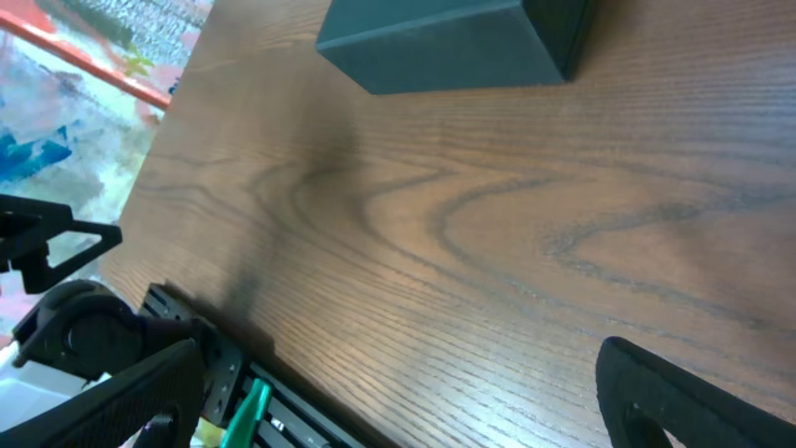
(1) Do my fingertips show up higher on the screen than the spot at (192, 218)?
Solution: no
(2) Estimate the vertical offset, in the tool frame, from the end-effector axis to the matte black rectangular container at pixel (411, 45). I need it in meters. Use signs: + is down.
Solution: -0.066
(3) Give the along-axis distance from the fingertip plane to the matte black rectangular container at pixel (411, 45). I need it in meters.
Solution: 0.248
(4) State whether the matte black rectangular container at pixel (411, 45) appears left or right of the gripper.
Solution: right
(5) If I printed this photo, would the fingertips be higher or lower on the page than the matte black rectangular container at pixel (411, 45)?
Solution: lower
